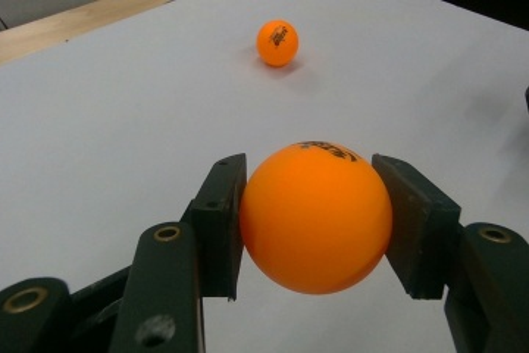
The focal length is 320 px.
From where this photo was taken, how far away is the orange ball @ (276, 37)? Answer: 0.284 metres
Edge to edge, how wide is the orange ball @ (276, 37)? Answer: 0.038 metres
